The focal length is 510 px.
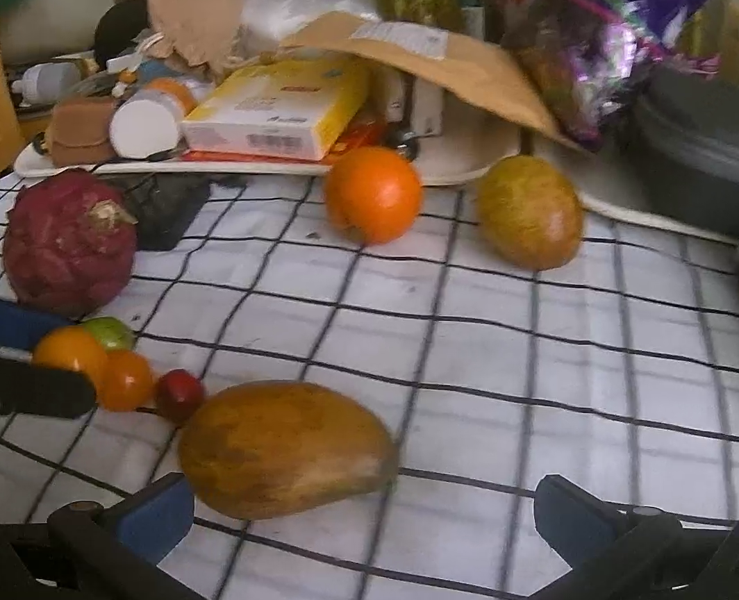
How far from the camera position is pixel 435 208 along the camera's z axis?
0.995 ft

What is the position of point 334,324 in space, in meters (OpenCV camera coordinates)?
(-0.016, 0.011, 0.242)

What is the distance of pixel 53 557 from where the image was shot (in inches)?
2.66

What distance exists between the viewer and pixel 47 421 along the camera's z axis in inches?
8.28

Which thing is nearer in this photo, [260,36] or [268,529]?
[268,529]

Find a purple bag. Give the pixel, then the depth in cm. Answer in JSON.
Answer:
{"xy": [616, 9], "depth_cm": 26.7}

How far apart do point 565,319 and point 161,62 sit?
0.339 m

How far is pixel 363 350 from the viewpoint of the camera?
0.753ft

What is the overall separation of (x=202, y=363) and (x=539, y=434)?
0.493 ft

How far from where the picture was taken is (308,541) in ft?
0.554

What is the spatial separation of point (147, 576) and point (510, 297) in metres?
0.216

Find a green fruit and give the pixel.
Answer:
(110, 333)

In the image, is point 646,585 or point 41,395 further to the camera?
point 41,395

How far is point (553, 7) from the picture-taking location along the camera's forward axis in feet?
0.984

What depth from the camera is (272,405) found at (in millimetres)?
169

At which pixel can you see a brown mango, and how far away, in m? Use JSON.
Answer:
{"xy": [286, 450], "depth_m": 0.160}

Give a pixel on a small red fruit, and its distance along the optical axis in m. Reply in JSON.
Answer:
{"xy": [180, 392], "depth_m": 0.201}

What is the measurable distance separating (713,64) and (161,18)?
443mm

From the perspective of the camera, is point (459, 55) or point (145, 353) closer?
point (145, 353)

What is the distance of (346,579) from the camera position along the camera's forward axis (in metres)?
0.158

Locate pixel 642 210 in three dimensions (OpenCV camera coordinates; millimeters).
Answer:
(161, -57, 277)
